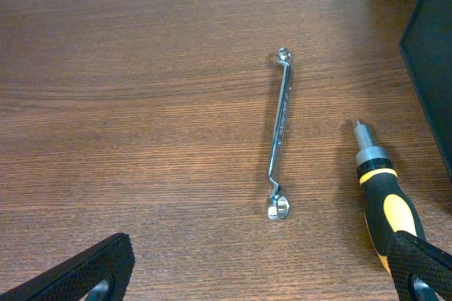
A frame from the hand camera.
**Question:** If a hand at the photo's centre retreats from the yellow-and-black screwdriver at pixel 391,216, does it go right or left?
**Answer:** left

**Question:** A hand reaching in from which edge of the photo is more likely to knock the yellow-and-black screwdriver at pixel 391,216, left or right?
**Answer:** right

